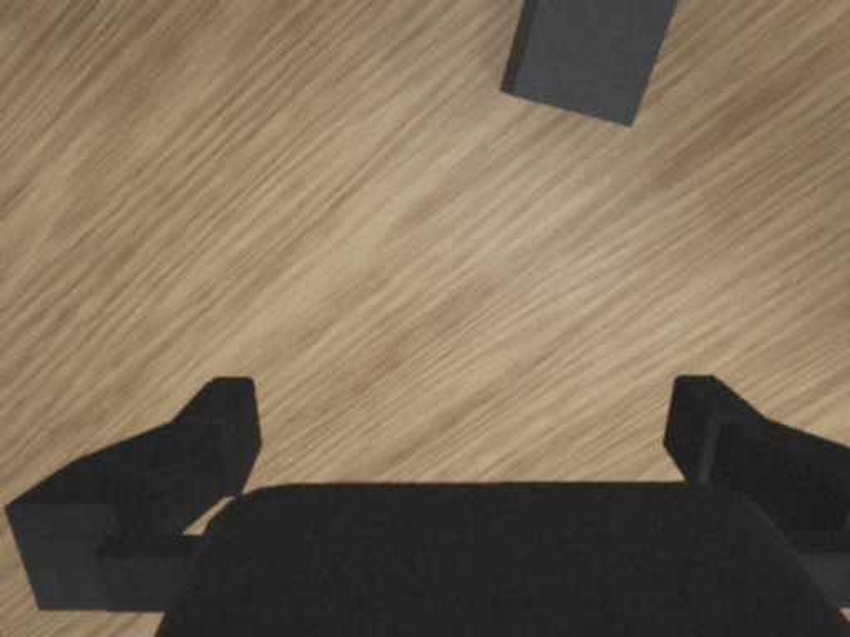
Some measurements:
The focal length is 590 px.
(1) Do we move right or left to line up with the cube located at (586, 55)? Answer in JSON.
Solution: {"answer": "right"}
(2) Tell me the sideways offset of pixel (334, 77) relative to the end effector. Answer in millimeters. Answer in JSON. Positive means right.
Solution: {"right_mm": -59}
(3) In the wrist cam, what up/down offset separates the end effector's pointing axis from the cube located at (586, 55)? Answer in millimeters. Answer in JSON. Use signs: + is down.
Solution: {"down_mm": -83}
